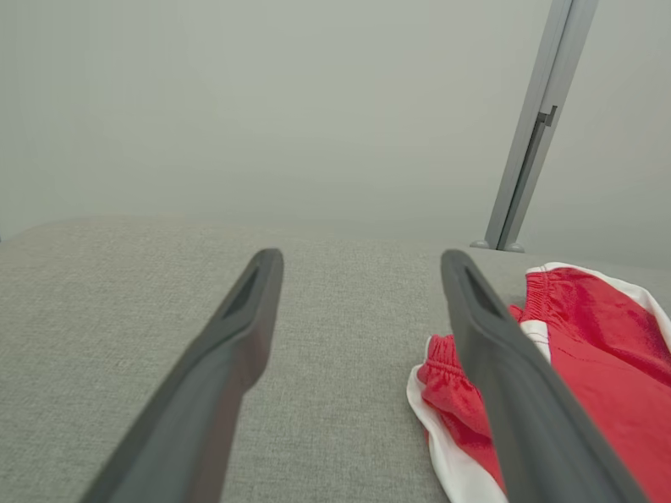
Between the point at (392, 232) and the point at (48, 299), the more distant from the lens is the point at (392, 232).
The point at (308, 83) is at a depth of 26.4 in.
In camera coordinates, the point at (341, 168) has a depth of 28.8 in.
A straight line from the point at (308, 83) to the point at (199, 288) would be 17.5 in long.
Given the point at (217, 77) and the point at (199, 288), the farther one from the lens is the point at (217, 77).
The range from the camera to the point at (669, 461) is 7.8 in.
